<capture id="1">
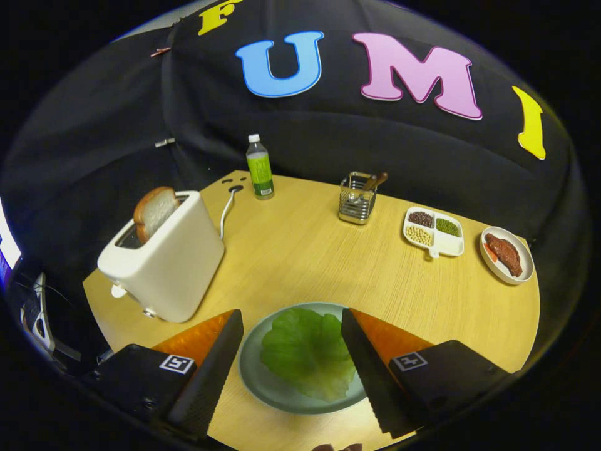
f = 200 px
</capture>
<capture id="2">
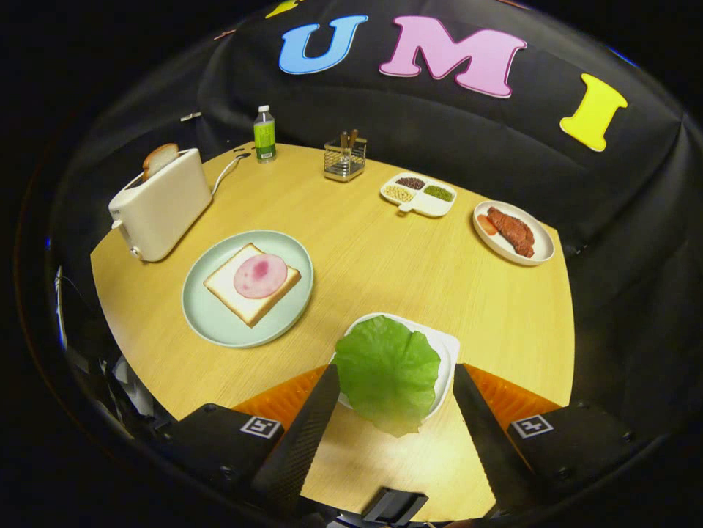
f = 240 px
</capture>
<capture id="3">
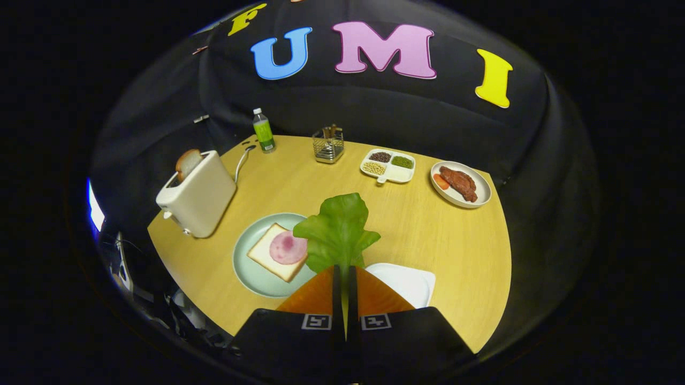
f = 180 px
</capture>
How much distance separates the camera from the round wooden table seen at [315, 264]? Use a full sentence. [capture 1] The round wooden table seen at [315, 264] lies at roughly 38.2 cm from the camera.
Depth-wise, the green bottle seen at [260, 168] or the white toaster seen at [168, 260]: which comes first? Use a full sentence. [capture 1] Between the green bottle seen at [260, 168] and the white toaster seen at [168, 260], the one that comes first in depth is the white toaster.
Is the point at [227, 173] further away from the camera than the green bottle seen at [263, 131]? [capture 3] no
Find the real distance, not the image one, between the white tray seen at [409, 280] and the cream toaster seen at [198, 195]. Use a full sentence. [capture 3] As the crow flies, the white tray seen at [409, 280] to the cream toaster seen at [198, 195] is 48.5 cm.
